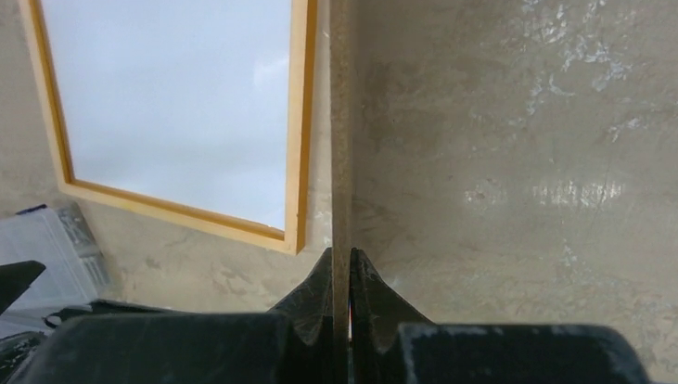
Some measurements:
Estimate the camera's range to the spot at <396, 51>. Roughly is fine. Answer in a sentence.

It's about 33 cm away.

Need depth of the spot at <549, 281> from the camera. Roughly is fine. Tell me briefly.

Estimated at 35 cm.

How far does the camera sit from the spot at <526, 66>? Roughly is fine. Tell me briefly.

Close to 30 cm.

